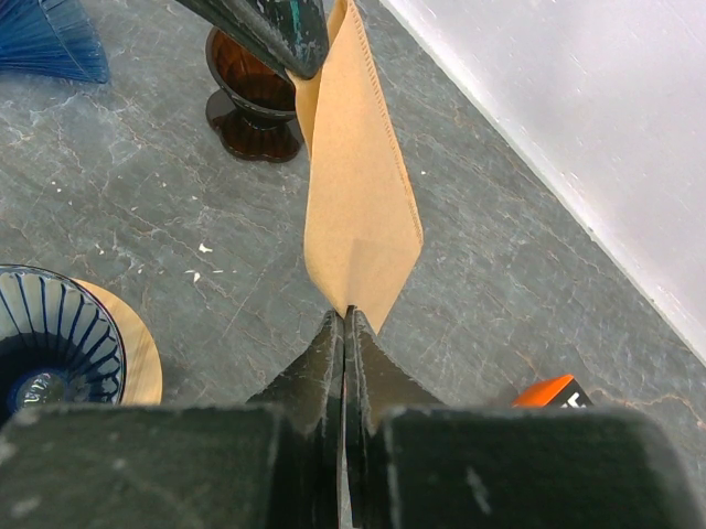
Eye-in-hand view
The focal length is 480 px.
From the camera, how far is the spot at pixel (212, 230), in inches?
15.6 inches.

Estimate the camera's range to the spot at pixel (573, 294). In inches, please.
19.7 inches.

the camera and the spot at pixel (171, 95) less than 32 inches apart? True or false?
True.

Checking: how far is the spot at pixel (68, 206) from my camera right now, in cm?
36.6 centimetres.

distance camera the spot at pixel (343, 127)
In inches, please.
5.5 inches.

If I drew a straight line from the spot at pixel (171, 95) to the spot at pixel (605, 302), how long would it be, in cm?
48.3 centimetres.

